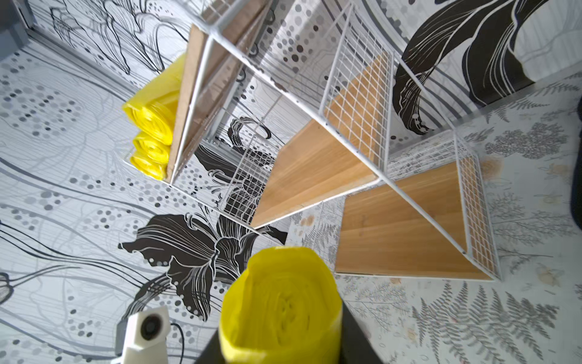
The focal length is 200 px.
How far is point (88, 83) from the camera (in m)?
0.622
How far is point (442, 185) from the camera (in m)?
0.362
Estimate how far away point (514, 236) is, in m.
0.269
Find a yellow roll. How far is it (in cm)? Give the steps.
Pixel: (265, 331)
Edge pixels: (222, 305), (341, 305)
Span in the image = 341 - 222 = 119 px
Real span ≈ 4.0 cm
Depth = focal length * real span / span in the image = 200 * 4.0 / 119 = 6.7 cm
